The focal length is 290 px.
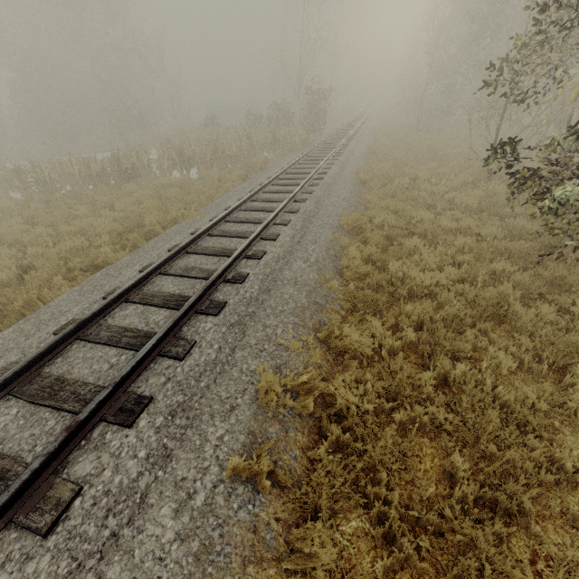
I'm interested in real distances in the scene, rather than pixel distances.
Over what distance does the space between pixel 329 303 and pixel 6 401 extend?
499 cm

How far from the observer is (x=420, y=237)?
787 cm

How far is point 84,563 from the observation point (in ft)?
8.01

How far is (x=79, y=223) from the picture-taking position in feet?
31.8

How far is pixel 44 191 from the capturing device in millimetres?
14461

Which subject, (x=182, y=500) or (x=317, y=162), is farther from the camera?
(x=317, y=162)

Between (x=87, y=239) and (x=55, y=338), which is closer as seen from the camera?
(x=55, y=338)

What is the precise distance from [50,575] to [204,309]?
11.1ft

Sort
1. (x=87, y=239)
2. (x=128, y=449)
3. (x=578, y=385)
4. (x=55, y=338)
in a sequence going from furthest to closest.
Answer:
1. (x=87, y=239)
2. (x=55, y=338)
3. (x=578, y=385)
4. (x=128, y=449)

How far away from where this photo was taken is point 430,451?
11.7 feet

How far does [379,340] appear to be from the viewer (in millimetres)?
4840

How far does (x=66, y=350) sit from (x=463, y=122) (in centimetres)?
3495

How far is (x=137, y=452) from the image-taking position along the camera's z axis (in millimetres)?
3131

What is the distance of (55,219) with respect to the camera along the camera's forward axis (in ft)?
34.4

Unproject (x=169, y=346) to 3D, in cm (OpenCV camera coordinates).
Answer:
(-180, 85, 435)

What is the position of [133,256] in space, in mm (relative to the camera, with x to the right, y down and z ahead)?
(-4072, -862, 7555)

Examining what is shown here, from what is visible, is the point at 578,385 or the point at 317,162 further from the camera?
the point at 317,162

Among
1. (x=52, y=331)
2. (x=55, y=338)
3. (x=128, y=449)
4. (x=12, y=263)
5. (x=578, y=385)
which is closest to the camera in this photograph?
(x=128, y=449)

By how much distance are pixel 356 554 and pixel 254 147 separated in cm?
2226

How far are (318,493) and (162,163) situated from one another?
17.3 meters

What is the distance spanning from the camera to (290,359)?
4.34 m

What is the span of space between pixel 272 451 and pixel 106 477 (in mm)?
1701
